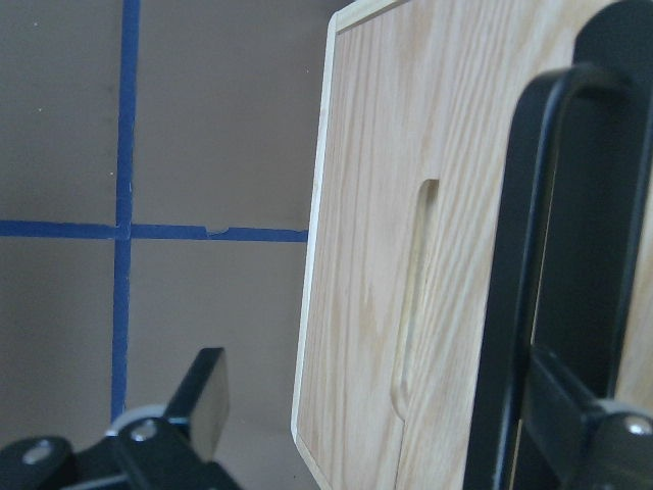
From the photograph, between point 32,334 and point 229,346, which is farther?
point 229,346

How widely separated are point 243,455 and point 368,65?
1.035 feet

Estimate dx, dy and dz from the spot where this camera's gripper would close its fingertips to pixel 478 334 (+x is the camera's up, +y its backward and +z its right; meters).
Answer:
(0.001, -0.041, 0.048)

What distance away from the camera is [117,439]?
3.81 inches

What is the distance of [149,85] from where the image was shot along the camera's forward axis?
0.31 metres

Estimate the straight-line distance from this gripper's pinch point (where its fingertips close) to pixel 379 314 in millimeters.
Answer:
114

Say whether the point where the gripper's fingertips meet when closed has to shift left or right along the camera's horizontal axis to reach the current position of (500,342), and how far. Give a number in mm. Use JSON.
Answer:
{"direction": "right", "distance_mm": 37}

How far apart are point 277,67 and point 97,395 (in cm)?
26.5

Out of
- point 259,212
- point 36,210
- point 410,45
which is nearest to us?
point 410,45

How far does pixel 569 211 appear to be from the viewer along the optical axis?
0.15m

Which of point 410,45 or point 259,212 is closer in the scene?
point 410,45

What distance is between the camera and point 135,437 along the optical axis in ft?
0.32

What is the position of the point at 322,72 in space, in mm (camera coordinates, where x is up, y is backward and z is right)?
(126, -353, -9)

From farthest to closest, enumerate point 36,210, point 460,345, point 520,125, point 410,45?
point 36,210, point 410,45, point 460,345, point 520,125

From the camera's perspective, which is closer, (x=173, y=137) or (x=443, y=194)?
(x=443, y=194)

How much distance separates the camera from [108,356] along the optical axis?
1.099 feet

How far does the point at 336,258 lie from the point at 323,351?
0.227 ft

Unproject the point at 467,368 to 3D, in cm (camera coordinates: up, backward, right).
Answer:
(-5.3, -20.4, 5.7)

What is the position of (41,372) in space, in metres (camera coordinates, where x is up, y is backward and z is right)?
(-0.087, -0.320, -0.197)

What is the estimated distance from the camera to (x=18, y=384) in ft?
1.04

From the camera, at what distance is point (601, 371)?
0.474 ft

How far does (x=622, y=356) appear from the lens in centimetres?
14.2

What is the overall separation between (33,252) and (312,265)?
0.611ft

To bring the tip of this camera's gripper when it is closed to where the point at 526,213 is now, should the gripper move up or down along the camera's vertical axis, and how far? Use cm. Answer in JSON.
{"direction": "up", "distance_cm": 4.7}

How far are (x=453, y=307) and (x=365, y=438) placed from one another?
116 millimetres

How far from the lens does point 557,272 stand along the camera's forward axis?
0.497 ft

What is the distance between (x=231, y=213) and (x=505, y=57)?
220 millimetres
